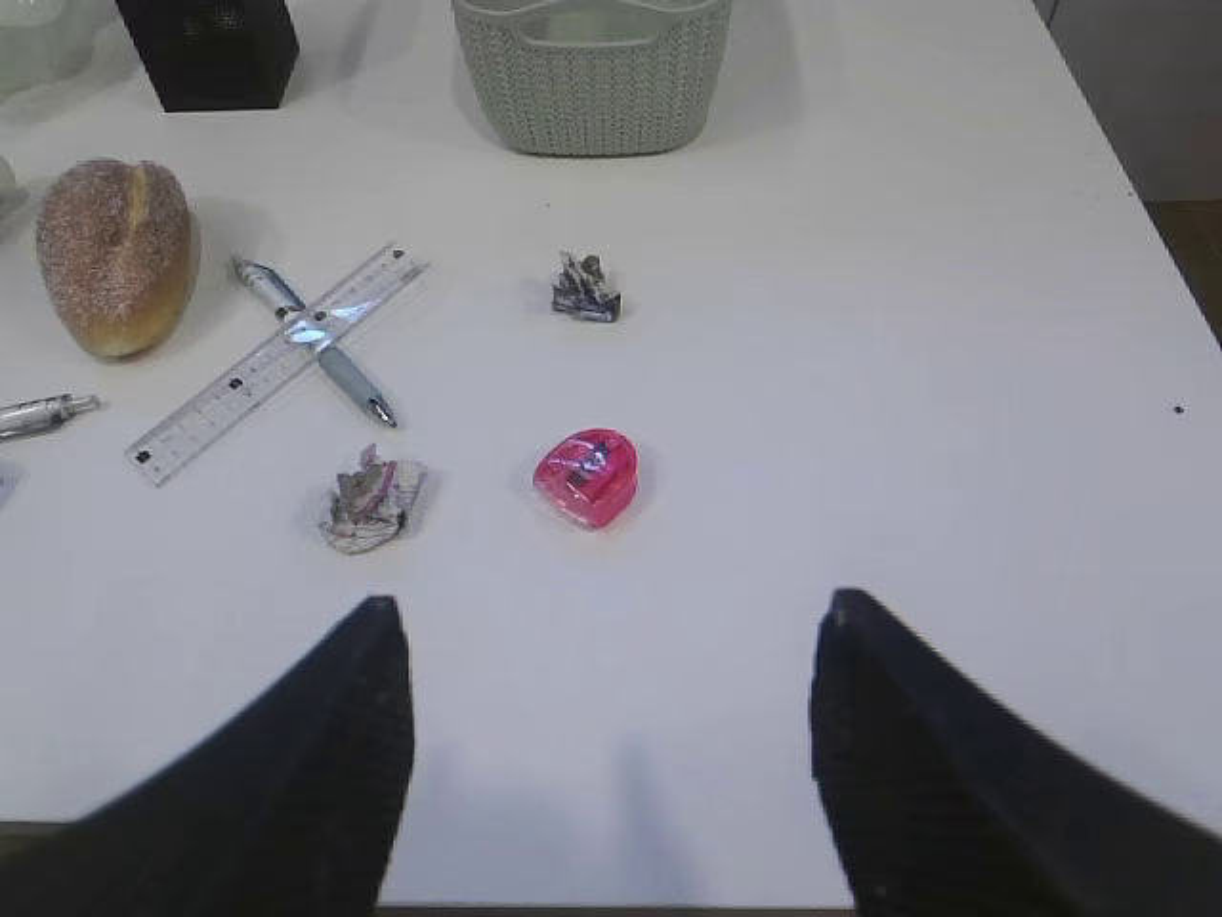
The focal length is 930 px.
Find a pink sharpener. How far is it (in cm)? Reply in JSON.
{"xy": [589, 476], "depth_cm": 38.1}
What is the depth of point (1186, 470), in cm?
39.3
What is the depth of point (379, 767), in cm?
10.4
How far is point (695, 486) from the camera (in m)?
0.397
